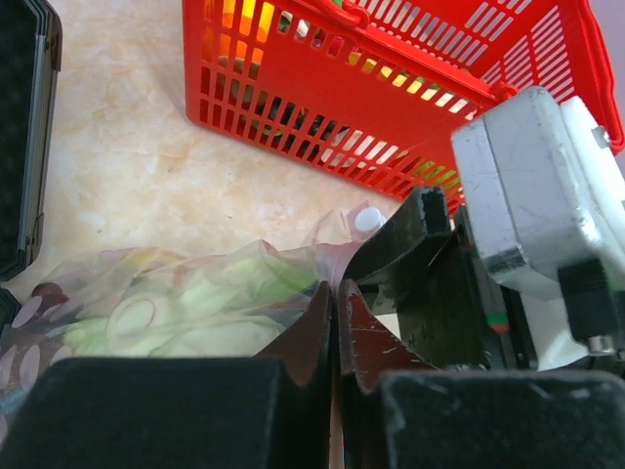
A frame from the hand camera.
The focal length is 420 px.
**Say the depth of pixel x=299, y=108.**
44.1 cm

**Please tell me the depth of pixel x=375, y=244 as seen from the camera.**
17.0 cm

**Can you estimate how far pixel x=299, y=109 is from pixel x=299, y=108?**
0.1 cm

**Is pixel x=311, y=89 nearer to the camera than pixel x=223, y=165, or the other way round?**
Pixel x=311, y=89

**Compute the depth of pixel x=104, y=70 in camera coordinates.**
50.4 cm

